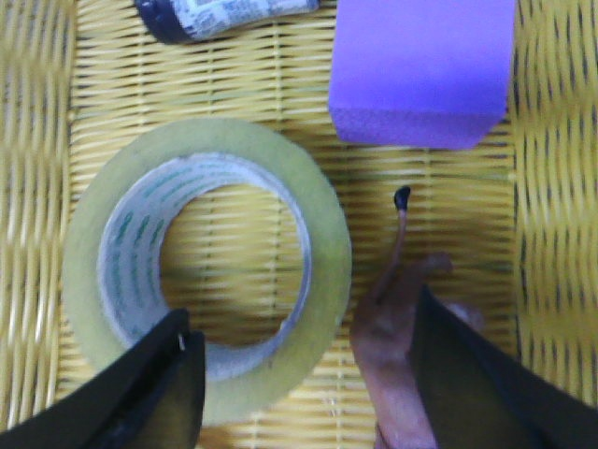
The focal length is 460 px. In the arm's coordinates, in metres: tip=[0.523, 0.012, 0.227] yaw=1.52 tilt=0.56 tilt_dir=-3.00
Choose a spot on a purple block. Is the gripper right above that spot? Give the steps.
Purple block: pixel (422, 65)
Going straight down, the gripper lands at: (323, 329)
Error right in the picture ≈ 0.039 m
Error up in the picture ≈ 0.089 m
Picture right, in the arm's axes = (cos(yaw), sin(yaw)) = (cos(1.52), sin(1.52)) = (0.051, 0.999)
Picture up, in the arm's axes = (-sin(yaw), cos(yaw)) = (-0.999, 0.051)
Move = error right × picture right + error up × picture up = 0.039 × (0.051, 0.999) + 0.089 × (-0.999, 0.051) = (-0.087, 0.044) m
New position = tip + move = (0.523, 0.012) + (-0.087, 0.044) = (0.436, 0.056) m
Length of the move = √((-0.087)² + 0.044²) = 0.097 m
Lined up (within 0.02 m)? 0.097 ≥ 0.02, so no
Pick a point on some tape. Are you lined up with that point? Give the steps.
Tape: pixel (183, 159)
Going straight down, the gripper lands at: (323, 329)
Error right in the picture ≈ -0.053 m
Error up in the picture ≈ 0.065 m
Picture right, in the arm's axes = (cos(yaw), sin(yaw)) = (cos(1.52), sin(1.52)) = (0.051, 0.999)
Picture up, in the arm's axes = (-sin(yaw), cos(yaw)) = (-0.999, 0.051)
Move = error right × picture right + error up × picture up = -0.053 × (0.051, 0.999) + 0.065 × (-0.999, 0.051) = (-0.068, -0.050) m
New position = tip + move = (0.523, 0.012) + (-0.068, -0.050) = (0.455, -0.038) m
Length of the move = √((-0.068)² + (-0.050)²) = 0.084 m
Lined up (within 0.02 m)? 0.084 ≥ 0.02, so no
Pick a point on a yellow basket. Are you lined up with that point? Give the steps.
Yellow basket: pixel (88, 83)
Going straight down, the gripper lands at: (323, 329)
Error right in the picture ≈ -0.122 m
Error up in the picture ≈ 0.124 m
Picture right, in the arm's axes = (cos(yaw), sin(yaw)) = (cos(1.52), sin(1.52)) = (0.051, 0.999)
Picture up, in the arm's axes = (-sin(yaw), cos(yaw)) = (-0.999, 0.051)
Move = error right × picture right + error up × picture up = -0.122 × (0.051, 0.999) + 0.124 × (-0.999, 0.051) = (-0.130, -0.116) m
New position = tip + move = (0.523, 0.012) + (-0.130, -0.116) = (0.393, -0.104) m
Length of the move = √((-0.130)² + (-0.116)²) = 0.174 m
Lined up (within 0.02 m)? 0.174 ≥ 0.02, so no
